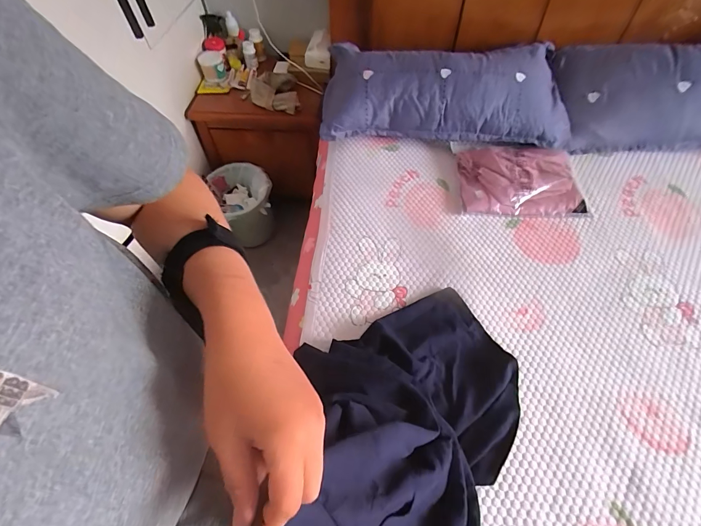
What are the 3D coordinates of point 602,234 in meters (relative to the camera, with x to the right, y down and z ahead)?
(0.647, -0.072, 0.883)

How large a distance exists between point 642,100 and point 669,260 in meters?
0.461

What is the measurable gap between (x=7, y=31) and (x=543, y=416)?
2.675 feet

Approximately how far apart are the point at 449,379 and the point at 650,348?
438mm

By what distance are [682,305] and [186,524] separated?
0.999m

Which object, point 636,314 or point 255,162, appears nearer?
point 636,314

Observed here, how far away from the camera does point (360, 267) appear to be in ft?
2.707

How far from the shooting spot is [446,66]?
0.904m

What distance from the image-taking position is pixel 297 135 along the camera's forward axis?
4.146 feet

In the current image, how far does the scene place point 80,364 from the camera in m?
0.160

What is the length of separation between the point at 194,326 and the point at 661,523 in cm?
78.4

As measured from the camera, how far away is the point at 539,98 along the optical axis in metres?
0.970

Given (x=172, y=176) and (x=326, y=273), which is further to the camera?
(x=326, y=273)

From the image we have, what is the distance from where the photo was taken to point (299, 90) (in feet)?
4.138

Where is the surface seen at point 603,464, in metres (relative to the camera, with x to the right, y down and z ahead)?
(0.443, 0.354, 0.602)

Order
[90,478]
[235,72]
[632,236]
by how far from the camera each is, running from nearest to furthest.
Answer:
[90,478], [632,236], [235,72]

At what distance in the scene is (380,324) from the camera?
28.76 inches

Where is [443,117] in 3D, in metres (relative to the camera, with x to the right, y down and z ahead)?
(0.253, -0.397, 0.936)

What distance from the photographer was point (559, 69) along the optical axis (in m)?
1.037

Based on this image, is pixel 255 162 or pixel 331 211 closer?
pixel 331 211

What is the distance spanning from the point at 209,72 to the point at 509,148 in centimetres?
108.7

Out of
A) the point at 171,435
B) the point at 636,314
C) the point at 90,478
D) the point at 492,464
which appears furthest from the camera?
the point at 636,314

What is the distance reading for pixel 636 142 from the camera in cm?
99.2
